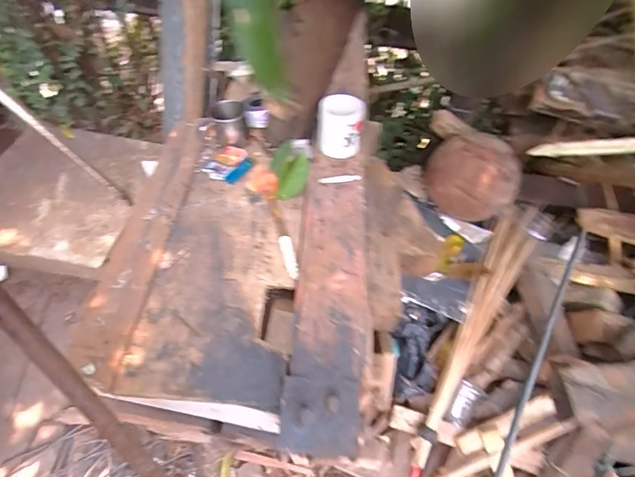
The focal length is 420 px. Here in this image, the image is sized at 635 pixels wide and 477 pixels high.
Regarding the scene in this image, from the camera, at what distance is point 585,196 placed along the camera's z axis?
3.514 ft

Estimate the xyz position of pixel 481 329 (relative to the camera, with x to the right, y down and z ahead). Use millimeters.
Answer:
(390, 215, 993)

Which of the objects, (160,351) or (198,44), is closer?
(160,351)

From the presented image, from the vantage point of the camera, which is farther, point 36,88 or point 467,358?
point 36,88

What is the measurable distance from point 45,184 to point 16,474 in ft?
3.08

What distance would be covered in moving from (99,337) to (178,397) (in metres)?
0.16

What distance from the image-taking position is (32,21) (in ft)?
4.58

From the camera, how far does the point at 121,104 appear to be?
188.8 cm

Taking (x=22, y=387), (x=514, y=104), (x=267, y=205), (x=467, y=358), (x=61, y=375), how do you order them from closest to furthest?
(x=61, y=375), (x=267, y=205), (x=467, y=358), (x=514, y=104), (x=22, y=387)

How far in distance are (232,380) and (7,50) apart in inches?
61.95

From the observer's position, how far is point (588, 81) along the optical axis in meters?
1.02

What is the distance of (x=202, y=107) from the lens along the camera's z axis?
1362 millimetres

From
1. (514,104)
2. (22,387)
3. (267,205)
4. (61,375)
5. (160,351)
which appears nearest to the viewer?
(61,375)

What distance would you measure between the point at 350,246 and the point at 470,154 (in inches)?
18.99

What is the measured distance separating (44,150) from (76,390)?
1.51 m

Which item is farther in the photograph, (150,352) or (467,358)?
(467,358)

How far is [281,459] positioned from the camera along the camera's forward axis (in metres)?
1.14

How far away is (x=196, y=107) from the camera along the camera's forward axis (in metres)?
1.38

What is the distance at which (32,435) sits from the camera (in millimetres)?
1232

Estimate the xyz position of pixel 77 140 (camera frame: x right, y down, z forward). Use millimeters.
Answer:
(-985, -403, 1717)

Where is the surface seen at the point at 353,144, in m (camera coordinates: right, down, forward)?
(0.070, -0.184, 0.821)

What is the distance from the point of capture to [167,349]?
623mm

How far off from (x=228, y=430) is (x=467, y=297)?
24.54 inches
